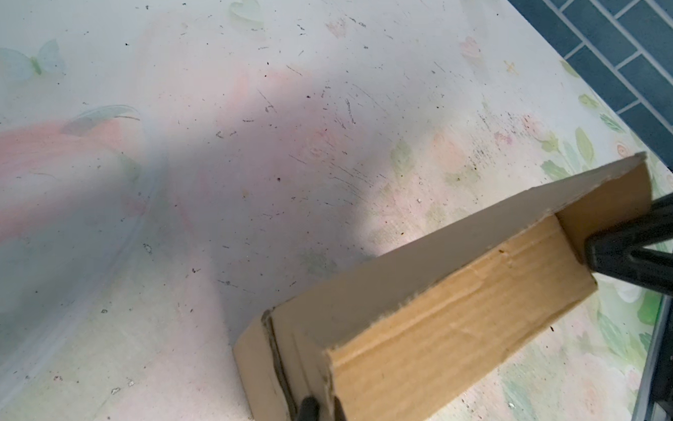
| more remote of the spot at (275,141) and the spot at (443,79) | spot at (443,79) |
| distance to the spot at (620,17) minus distance to the spot at (644,360) (centimeters) | 14.9 |
| closer one (the spot at (386,20), the spot at (350,85)) | spot at (350,85) |
| the spot at (238,119) z distance from camera (centimeters) | 31.0 |
| real distance the spot at (386,20) to the spot at (275,141) (centimeters) | 23.2 |
| spatial distance the spot at (644,360) to the spot at (238,119) (centimeters) | 49.9 |
| est. distance the spot at (443,79) to the spot at (350,85) (centimeters) | 13.5 |
